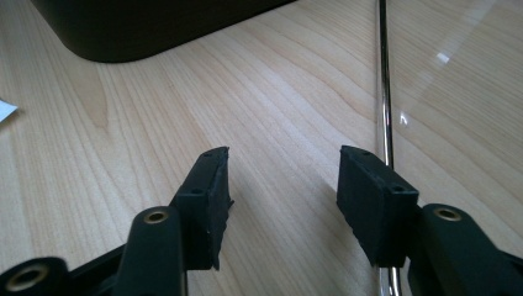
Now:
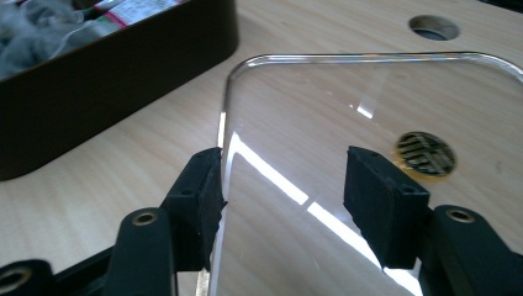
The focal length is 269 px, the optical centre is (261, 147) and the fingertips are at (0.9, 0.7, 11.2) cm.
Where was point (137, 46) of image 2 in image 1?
out of view
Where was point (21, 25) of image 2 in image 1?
out of view
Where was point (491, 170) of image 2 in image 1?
out of view
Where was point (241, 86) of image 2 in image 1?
[394, 5]
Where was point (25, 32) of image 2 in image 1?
out of view
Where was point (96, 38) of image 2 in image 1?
out of view
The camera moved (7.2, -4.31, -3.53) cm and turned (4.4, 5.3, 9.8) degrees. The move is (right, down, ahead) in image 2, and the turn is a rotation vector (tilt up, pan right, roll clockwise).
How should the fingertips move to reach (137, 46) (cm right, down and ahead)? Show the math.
Match in image 1: out of view, so can't triangulate
Depth ~ 18.6 cm
Right of the camera = (x - centre x) * depth / focal length = (137 - 261) * 18.6 / 269 = -8.6 cm
Down from the camera = (y - centre y) * depth / focal length = (46 - 147) * 18.6 / 269 = -7.0 cm
Offset = (right, down, depth) - fingertips = (-8.6, -7.0, 18.6) - (0.9, 0.7, 11.2) = (-9.5, -7.7, 7.4) cm
If I closed now, would that point be between the fingertips? no
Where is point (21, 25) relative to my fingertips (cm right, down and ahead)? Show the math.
Match in image 1: out of view, so can't triangulate
Depth ~ 19.1 cm
Right of the camera = (x - centre x) * depth / focal length = (21 - 261) * 19.1 / 269 = -17.0 cm
Down from the camera = (y - centre y) * depth / focal length = (25 - 147) * 19.1 / 269 = -8.7 cm
Offset = (right, down, depth) - fingertips = (-17.0, -8.7, 19.1) - (0.9, 0.7, 11.2) = (-17.9, -9.4, 7.9) cm
If I closed now, would that point be between the fingertips? no
